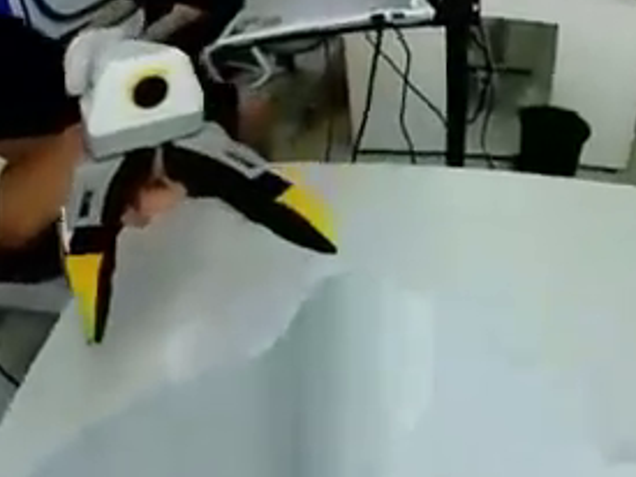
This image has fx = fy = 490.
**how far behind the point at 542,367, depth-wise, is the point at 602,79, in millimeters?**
Relative to the camera, the point at 602,79 is deeper than the point at 542,367 by 1282 millimetres.

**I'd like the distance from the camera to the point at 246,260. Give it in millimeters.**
Measured from the camera, the point at 246,260 is 433 millimetres away.

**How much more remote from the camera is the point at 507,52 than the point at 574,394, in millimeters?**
Along the optical axis, the point at 507,52 is offset behind the point at 574,394 by 1350 millimetres.

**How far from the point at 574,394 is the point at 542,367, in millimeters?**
The segment joining the point at 542,367 and the point at 574,394 has a length of 32 millimetres.

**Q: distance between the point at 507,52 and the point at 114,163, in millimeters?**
The estimated distance from the point at 114,163 to the point at 507,52 is 1713 millimetres.

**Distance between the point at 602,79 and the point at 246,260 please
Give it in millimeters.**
From the point at 602,79 to the point at 246,260 it is 1763 millimetres.

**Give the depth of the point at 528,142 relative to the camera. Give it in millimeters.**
The point at 528,142 appears at a camera distance of 1667 millimetres.

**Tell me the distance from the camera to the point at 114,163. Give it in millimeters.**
In camera coordinates, the point at 114,163 has a depth of 292 millimetres.

